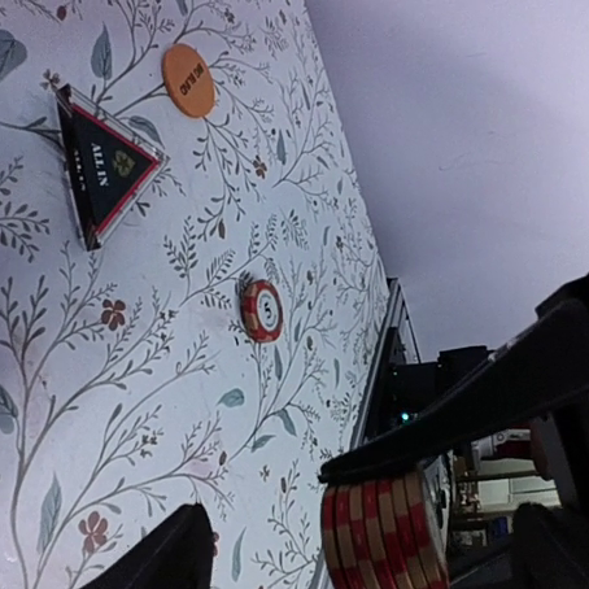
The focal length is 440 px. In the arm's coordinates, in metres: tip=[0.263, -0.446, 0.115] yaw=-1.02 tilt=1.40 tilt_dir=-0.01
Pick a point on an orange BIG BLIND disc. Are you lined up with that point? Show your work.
Orange BIG BLIND disc: at (186, 72)
Going straight down, the gripper lands at: (361, 529)
Gap right in the picture ≈ -0.020 m
Gap up in the picture ≈ 0.228 m
Picture right, in the arm's axes = (cos(yaw), sin(yaw)) = (cos(-1.02), sin(-1.02)) = (0.523, -0.852)
Picture up, in the arm's axes = (-sin(yaw), cos(yaw)) = (0.852, 0.523)
Move = gap right * picture right + gap up * picture up = -0.020 * (0.523, -0.852) + 0.228 * (0.852, 0.523) = (0.184, 0.136) m
Target = tip + move = (0.263, -0.446) + (0.184, 0.136) = (0.447, -0.310) m
Length of the move = sqrt(0.184^2 + 0.136^2) = 0.229 m
Lined up (within 0.02 m)? 0.229 >= 0.02, so no
